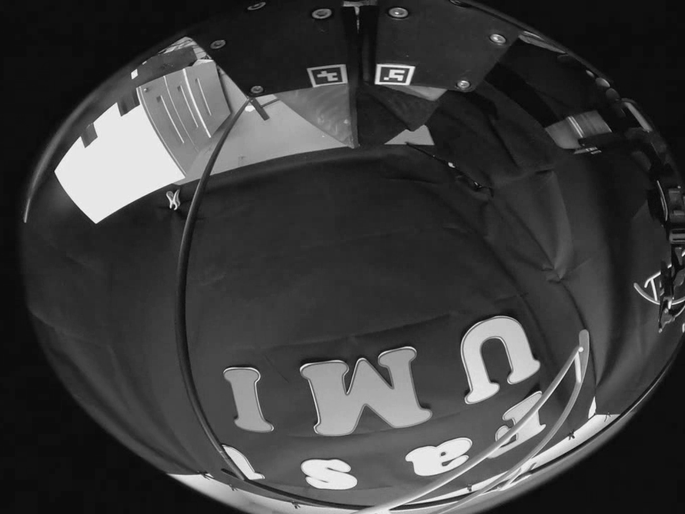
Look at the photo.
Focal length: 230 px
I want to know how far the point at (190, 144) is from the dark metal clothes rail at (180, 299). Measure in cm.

55.5

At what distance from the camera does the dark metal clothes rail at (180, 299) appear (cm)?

30.3

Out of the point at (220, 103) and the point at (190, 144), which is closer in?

point at (190, 144)

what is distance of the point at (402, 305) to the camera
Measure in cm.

74.5

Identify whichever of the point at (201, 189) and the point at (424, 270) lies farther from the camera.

point at (424, 270)

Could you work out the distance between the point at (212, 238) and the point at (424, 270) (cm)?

97.6

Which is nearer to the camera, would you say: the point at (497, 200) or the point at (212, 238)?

point at (497, 200)

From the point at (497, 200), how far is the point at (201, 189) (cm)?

112.9

